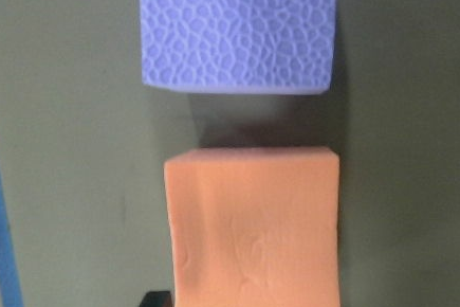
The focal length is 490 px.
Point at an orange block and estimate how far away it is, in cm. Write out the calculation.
Location: (254, 211)
Edge pixels: (172, 241), (336, 238)
Apparent size = sqrt((336 - 172)^2 + (241 - 238)^2) = 164 px
Actual size ≈ 5.5 cm
Depth = focal length * actual size / apparent size = 490 * 5.5 / 164 = 16.4 cm
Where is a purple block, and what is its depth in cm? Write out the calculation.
Location: (238, 4)
Edge pixels: (141, 12), (334, 12)
Apparent size = 334 - 141 = 193 px
Actual size ≈ 5.9 cm
Depth = focal length * actual size / apparent size = 490 * 5.9 / 193 = 15.0 cm
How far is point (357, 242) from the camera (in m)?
0.229
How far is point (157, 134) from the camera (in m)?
0.222
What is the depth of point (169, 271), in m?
0.233
